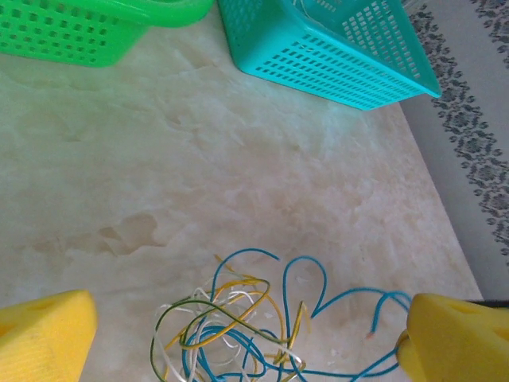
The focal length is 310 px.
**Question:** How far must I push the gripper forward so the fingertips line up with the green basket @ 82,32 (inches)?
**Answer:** about 5.5 inches

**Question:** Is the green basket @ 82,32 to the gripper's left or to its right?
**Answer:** left

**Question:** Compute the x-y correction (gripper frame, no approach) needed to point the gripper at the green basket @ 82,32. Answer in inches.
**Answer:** left: 4.0 inches, up: 3.0 inches

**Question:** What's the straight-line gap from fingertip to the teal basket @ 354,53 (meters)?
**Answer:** about 0.293 meters

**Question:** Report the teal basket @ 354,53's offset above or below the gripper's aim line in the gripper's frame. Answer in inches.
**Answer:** up: 2.4 inches

